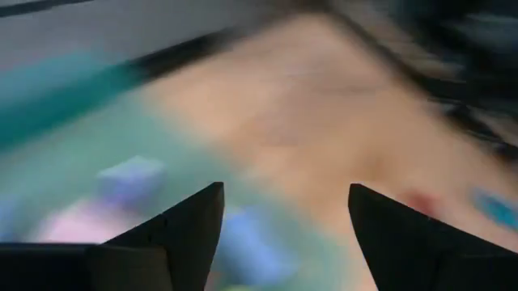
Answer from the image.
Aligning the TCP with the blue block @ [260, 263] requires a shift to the left.
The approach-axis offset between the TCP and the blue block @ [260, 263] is 5 centimeters.
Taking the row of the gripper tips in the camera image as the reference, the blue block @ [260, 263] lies below it.
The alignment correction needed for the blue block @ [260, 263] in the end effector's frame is 1 centimeter left and 8 centimeters down.
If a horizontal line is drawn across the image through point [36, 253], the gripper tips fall above it.
